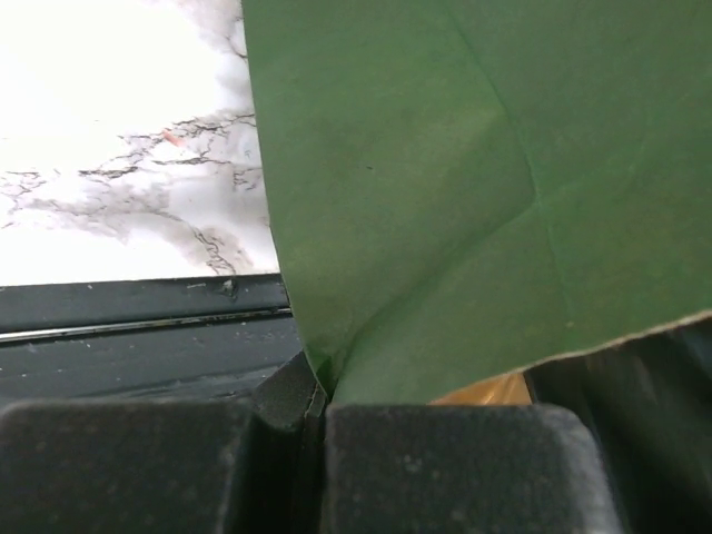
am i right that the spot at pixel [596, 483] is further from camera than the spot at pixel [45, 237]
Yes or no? no
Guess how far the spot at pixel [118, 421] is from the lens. 0.033 m
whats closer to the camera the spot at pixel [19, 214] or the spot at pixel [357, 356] the spot at pixel [357, 356]
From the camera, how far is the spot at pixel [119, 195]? 0.264 m
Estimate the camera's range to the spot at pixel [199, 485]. 0.032 m
